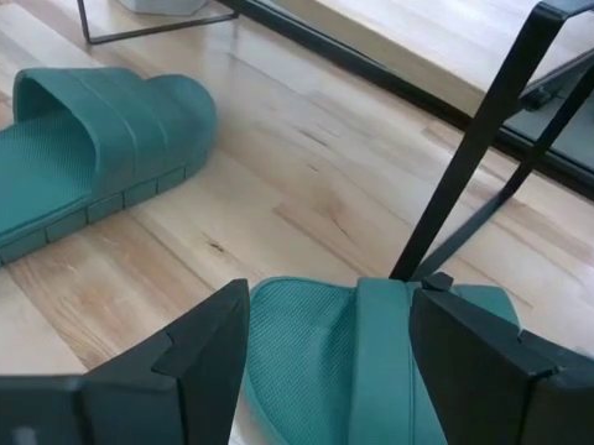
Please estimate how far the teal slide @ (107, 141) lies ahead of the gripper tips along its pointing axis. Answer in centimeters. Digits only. 14.4
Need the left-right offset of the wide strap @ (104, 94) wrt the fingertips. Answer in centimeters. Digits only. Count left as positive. 13.5
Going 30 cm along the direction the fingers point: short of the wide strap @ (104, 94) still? No.
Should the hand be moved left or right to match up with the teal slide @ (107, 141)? left
